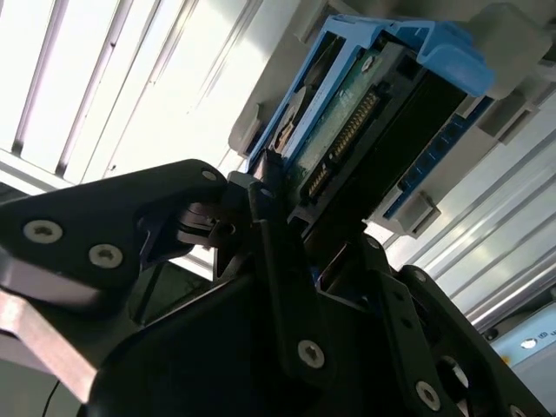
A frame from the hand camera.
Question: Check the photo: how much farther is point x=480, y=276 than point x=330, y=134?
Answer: 274 millimetres.

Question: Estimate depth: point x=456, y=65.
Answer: 93 millimetres.

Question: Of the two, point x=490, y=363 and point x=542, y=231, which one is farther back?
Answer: Point x=542, y=231.

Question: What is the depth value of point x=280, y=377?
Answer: 60 millimetres.

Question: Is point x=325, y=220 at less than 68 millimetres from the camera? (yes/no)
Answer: No.

